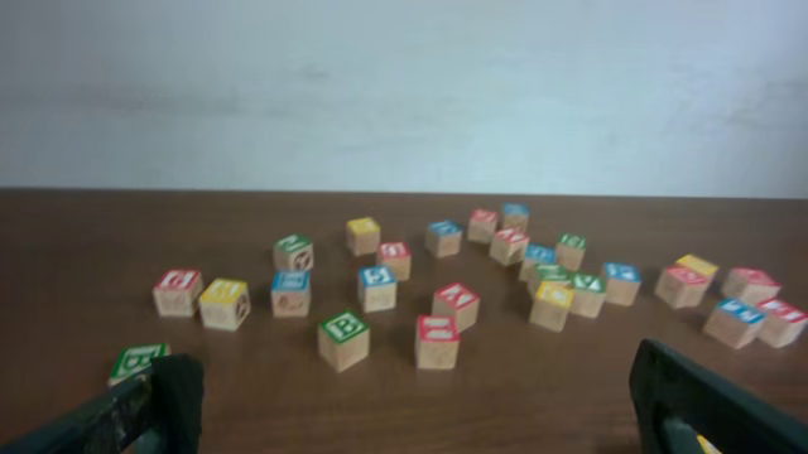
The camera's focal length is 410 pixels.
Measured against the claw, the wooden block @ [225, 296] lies left.
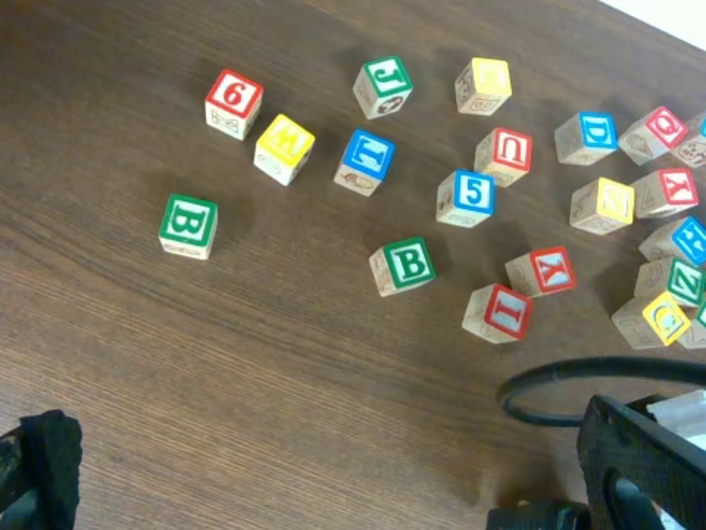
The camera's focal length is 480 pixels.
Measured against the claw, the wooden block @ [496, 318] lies right.
